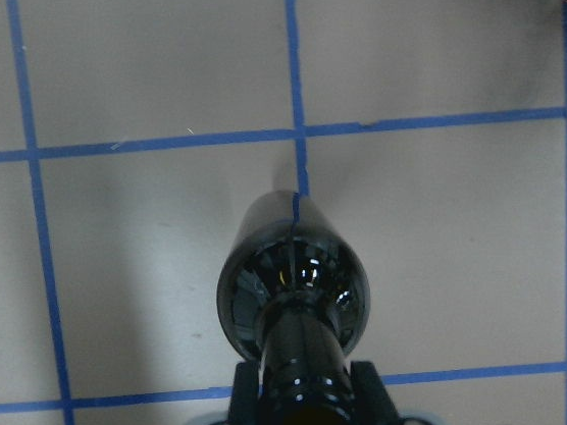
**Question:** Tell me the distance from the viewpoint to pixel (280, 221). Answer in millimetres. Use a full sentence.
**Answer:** Pixel (280, 221) appears at a camera distance of 233 mm.

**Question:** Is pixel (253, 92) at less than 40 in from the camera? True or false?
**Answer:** True

